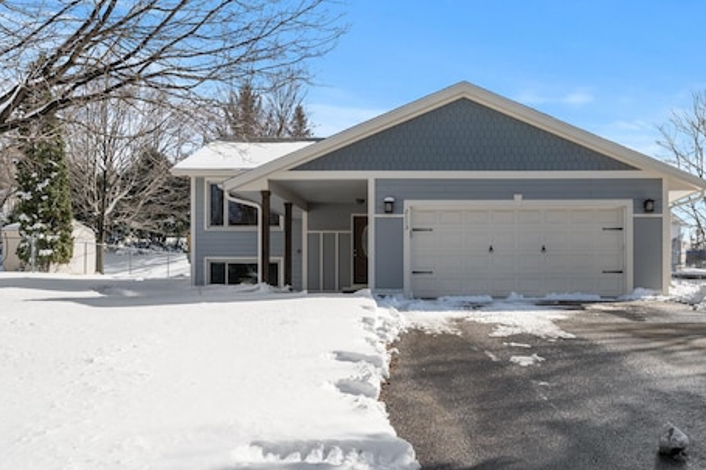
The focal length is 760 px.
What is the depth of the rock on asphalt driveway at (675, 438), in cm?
492.2
